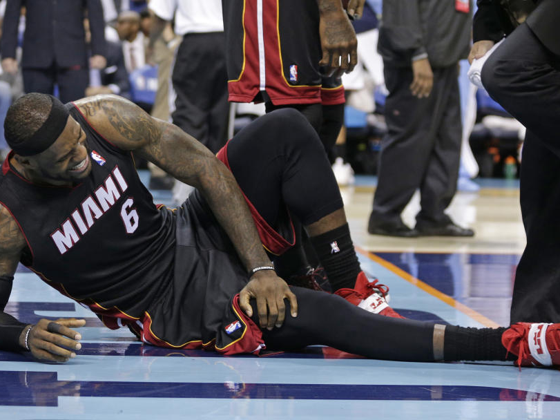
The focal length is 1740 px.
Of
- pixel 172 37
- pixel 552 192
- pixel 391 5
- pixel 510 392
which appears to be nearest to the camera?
pixel 510 392

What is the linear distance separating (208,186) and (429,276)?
338cm

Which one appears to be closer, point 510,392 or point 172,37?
point 510,392

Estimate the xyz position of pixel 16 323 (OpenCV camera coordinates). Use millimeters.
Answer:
(-807, 347, 5333)

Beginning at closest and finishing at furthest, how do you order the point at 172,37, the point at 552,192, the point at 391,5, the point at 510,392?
1. the point at 510,392
2. the point at 552,192
3. the point at 391,5
4. the point at 172,37

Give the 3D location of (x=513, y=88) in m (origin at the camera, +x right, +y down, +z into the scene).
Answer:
(0.69, -0.36, 5.18)

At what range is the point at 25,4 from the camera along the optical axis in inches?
604

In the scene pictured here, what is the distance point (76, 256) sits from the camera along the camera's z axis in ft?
17.5

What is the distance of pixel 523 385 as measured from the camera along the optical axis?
4991mm

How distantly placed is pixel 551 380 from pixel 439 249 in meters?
5.84

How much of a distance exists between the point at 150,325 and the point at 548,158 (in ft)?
4.64

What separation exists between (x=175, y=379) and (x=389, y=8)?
7100 millimetres

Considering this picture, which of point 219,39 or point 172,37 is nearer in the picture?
point 219,39

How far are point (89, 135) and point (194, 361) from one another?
30.5 inches

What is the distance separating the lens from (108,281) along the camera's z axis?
5.53m

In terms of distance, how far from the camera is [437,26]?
11723 mm

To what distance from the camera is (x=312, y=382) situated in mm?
4957

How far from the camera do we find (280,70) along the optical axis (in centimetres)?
710

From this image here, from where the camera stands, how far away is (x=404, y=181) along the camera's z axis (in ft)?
39.7

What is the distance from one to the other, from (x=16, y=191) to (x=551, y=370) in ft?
5.62

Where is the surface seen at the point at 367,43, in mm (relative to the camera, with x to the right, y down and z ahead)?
(1067, -2028, 21223)

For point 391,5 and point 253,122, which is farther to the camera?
point 391,5

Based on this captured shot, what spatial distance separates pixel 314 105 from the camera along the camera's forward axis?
720 centimetres
